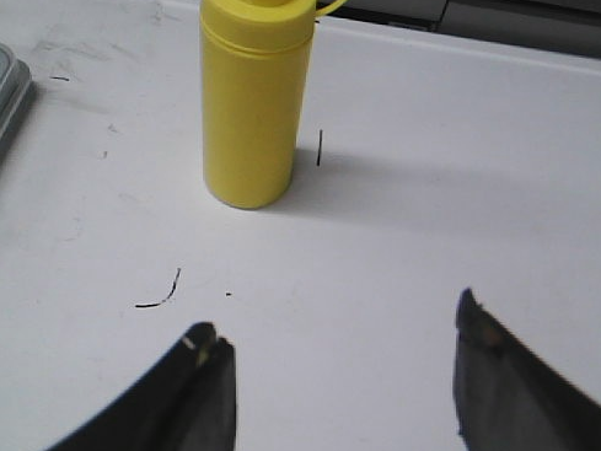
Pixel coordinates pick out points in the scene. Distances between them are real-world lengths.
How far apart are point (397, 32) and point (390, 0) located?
30 millimetres

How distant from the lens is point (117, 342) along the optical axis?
368 mm

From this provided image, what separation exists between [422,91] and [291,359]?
0.273 metres

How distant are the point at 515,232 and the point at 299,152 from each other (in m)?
0.174

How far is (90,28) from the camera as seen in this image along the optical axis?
0.514 meters

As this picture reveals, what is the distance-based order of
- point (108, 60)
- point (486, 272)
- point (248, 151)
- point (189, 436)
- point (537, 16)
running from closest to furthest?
point (189, 436), point (248, 151), point (486, 272), point (108, 60), point (537, 16)

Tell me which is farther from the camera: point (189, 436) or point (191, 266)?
point (191, 266)

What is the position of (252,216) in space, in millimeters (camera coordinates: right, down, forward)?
(-34, -6, 428)

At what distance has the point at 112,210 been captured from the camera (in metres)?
0.417

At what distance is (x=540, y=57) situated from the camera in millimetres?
569

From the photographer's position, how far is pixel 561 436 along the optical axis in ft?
0.235

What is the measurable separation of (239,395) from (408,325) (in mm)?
117

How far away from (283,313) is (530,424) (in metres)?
0.316

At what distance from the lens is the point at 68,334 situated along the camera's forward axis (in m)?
0.367

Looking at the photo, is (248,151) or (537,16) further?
(537,16)

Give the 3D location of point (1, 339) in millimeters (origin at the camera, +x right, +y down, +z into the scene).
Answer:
(-170, 65, 361)

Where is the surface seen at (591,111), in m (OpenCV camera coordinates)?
(0.263, -0.103, 0.535)

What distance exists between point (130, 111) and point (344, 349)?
0.245 metres

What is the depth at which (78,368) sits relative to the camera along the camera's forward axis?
35.7cm

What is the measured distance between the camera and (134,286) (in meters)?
0.389

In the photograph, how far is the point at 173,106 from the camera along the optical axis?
0.478 metres

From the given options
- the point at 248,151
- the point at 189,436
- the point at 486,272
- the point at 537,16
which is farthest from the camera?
the point at 537,16

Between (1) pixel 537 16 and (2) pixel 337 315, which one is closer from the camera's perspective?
(2) pixel 337 315
